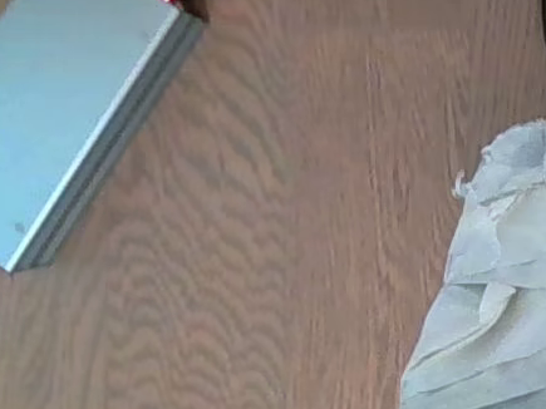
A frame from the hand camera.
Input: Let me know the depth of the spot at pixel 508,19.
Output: approximately 22.0 inches
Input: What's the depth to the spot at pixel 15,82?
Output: approximately 23.3 inches
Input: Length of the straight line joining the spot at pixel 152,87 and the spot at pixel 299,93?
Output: approximately 4.0 inches
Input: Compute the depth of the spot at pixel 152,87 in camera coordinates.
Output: approximately 23.7 inches
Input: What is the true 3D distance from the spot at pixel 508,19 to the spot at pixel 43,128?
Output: approximately 12.7 inches
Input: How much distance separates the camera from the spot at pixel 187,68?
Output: approximately 24.5 inches
